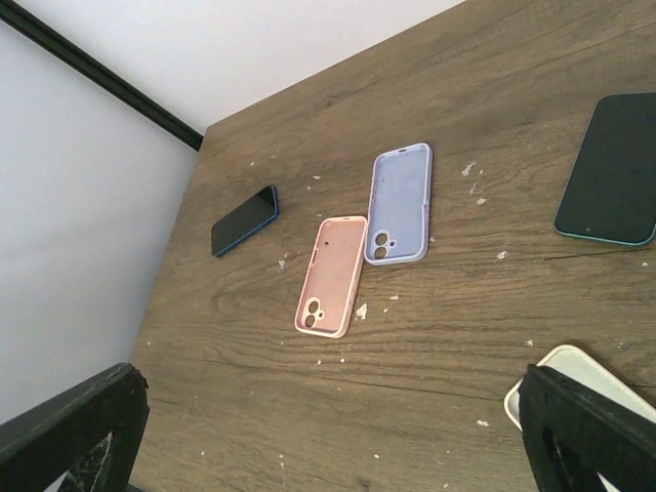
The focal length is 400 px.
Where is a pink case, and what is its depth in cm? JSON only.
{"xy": [330, 278], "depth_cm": 50.0}
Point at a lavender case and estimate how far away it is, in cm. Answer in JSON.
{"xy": [400, 205], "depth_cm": 47.5}
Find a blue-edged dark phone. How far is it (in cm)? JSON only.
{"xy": [247, 219], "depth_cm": 65.5}
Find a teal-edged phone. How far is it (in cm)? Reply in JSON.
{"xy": [610, 169], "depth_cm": 34.3}
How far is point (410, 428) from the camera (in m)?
0.368
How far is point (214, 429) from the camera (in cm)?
52.3
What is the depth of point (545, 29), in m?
0.452
